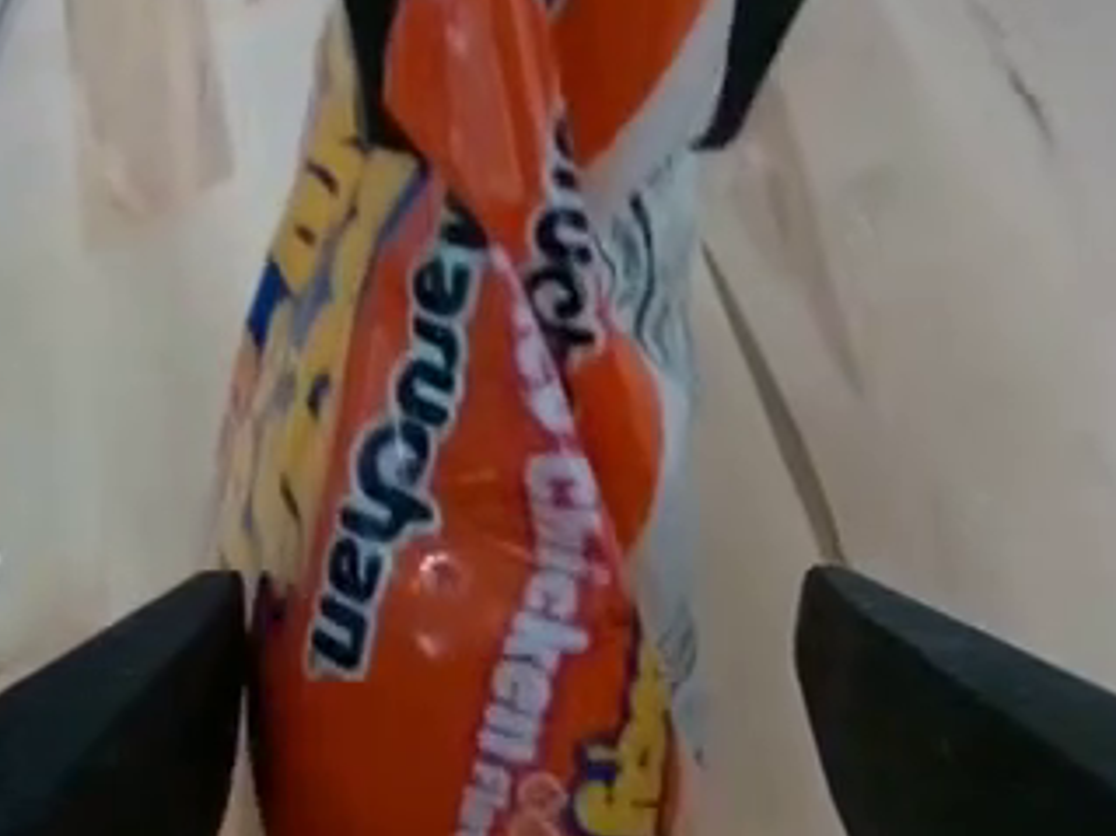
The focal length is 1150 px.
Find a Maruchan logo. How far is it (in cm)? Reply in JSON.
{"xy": [390, 512], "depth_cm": 7.8}
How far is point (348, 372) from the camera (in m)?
0.080
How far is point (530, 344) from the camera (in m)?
0.072
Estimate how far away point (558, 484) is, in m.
0.073
